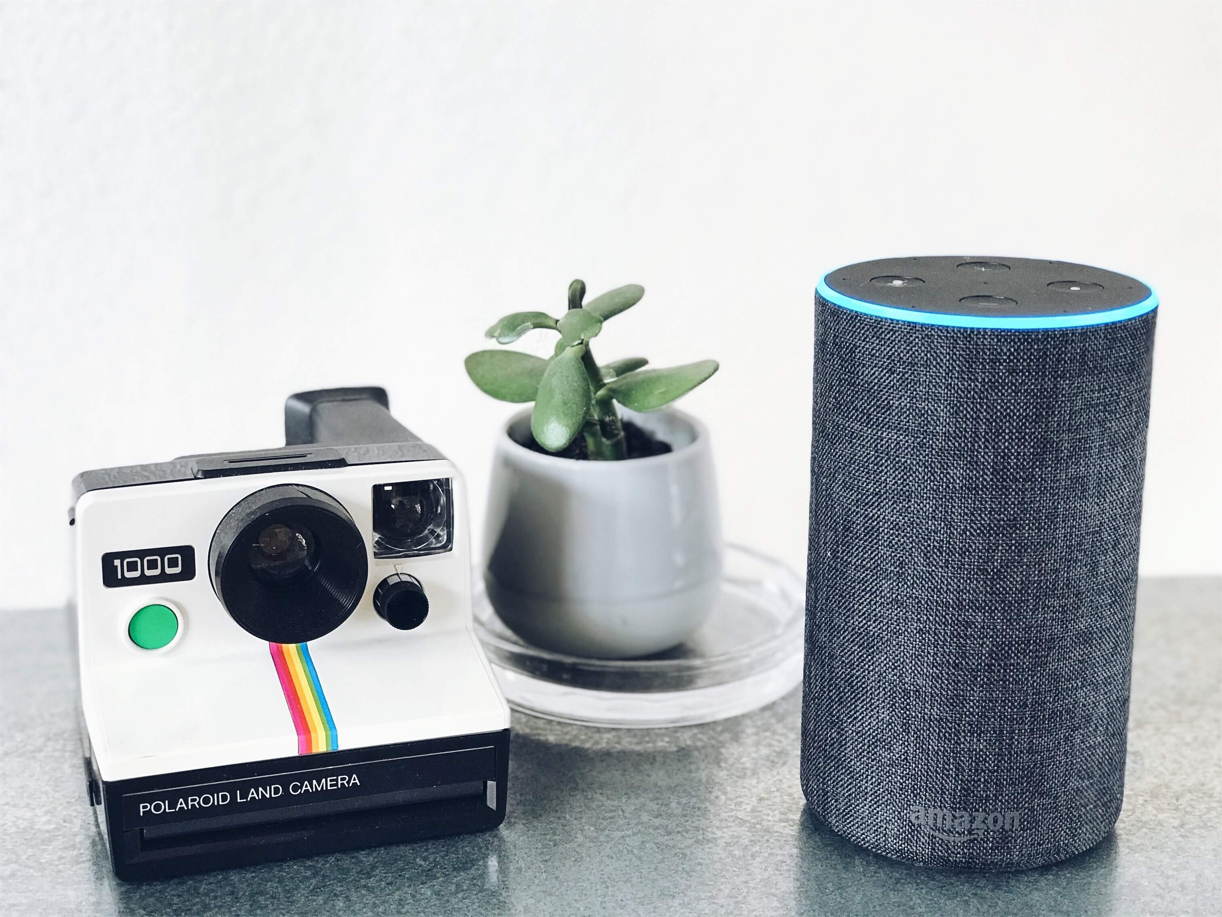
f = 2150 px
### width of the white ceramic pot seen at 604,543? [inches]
Somewhere near 2.8 in.

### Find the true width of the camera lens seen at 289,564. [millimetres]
Roughly 42 mm.

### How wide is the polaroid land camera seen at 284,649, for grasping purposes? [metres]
About 0.112 m across.

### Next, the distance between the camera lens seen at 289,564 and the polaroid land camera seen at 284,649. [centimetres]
About 2.3 cm.

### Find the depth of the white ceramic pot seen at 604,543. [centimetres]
It's roughly 63.0 cm from the lens.

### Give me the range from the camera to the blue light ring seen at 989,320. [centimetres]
Roughly 51.2 cm from the viewpoint.

